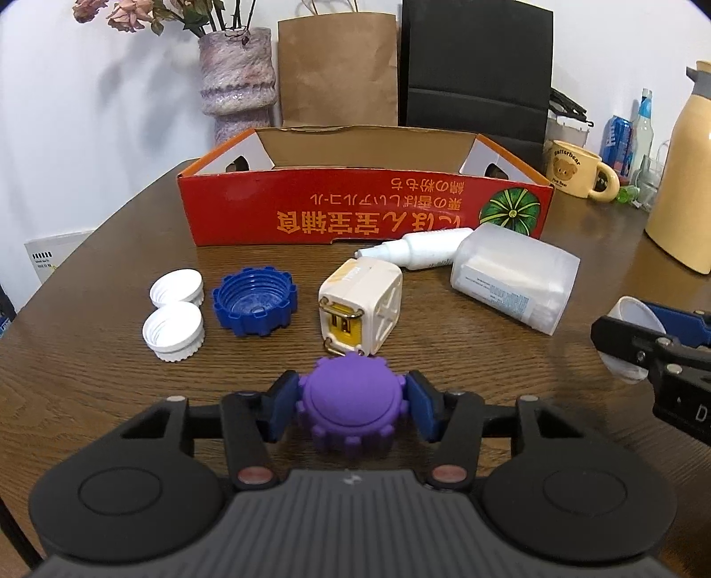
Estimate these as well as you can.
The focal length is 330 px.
Input: Roughly how much farther back than the purple cap at (349, 411) is the red box at (365, 209)?
(A) 13.0 cm
(B) 25.9 cm
(C) 51.5 cm
Output: A
Input: Who's farther from the camera here, pixel (394, 19) or pixel (81, 268)?
(A) pixel (81, 268)
(B) pixel (394, 19)
Output: B
Input: I need to know if pixel (378, 137) is closer than 85 cm to the camera.
(A) No
(B) Yes
Output: B
Input: Pixel (208, 388) is how far from the camera?
(A) 16.8 cm
(B) 24.9 cm
Output: A
Input: Find the depth of pixel (591, 139).
(A) 56.3 cm
(B) 20.8 cm
(C) 34.3 cm
(D) 12.7 cm
Output: A
